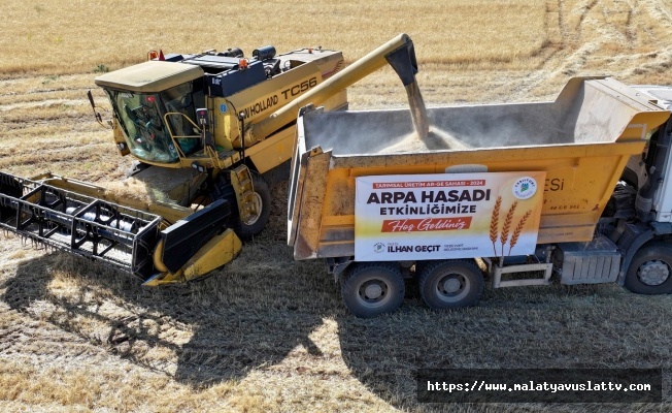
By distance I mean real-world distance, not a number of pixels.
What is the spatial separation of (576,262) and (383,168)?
2418 millimetres

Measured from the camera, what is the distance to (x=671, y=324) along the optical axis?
257 inches

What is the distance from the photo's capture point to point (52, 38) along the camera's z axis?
21.0 metres

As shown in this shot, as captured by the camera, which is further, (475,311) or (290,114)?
(290,114)

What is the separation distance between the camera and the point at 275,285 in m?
7.40

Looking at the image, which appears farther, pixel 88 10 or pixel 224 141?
pixel 88 10

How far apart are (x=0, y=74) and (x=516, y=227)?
15.8 meters

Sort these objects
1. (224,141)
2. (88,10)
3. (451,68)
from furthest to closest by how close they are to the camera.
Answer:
(88,10) → (451,68) → (224,141)

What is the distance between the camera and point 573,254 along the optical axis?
6.67 metres

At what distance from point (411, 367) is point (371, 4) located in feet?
71.5

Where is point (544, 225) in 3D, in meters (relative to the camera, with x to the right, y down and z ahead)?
(2.23, 0.20, 6.58)

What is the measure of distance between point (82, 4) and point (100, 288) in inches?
944

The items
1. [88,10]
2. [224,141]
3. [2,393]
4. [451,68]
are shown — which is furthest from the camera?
[88,10]

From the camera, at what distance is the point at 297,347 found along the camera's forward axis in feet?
20.7

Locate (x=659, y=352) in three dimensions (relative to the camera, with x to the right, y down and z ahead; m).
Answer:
(3.21, 1.45, 6.11)

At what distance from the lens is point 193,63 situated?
873 cm

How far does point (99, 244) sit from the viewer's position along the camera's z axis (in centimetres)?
728

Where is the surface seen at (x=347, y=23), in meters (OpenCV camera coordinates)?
(0.43, -6.70, 22.56)

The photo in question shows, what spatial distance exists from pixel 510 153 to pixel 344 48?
1409 cm

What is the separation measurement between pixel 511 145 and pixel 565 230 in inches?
65.1

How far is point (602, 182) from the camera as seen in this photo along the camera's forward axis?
633 centimetres

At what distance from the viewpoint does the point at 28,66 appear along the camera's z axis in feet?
57.4

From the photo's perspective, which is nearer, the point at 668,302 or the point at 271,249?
the point at 668,302
